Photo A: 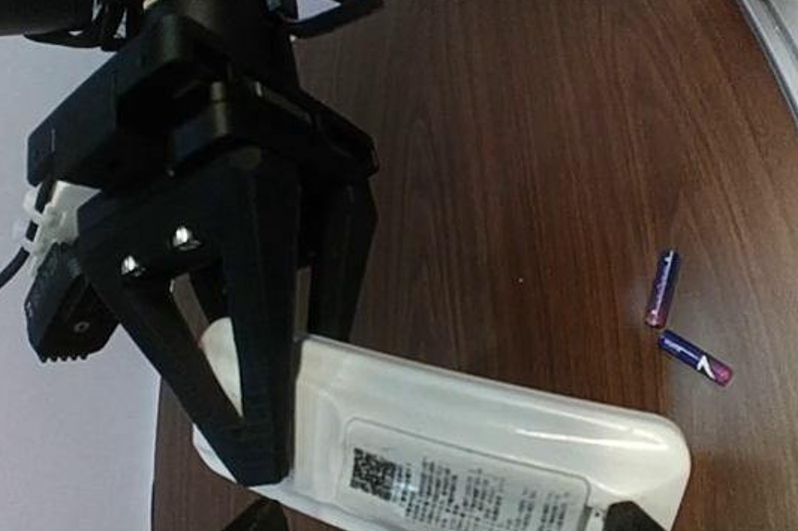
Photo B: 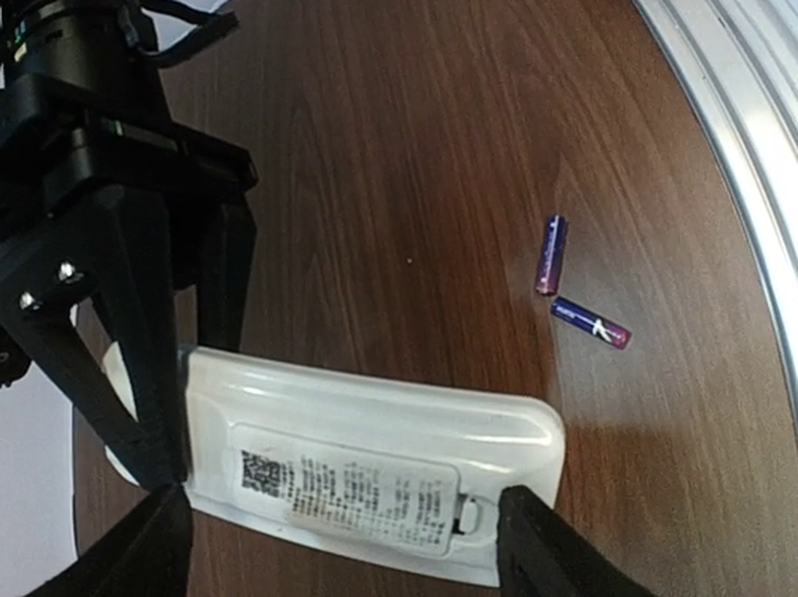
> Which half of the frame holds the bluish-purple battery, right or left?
right
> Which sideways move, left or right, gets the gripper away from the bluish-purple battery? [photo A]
left
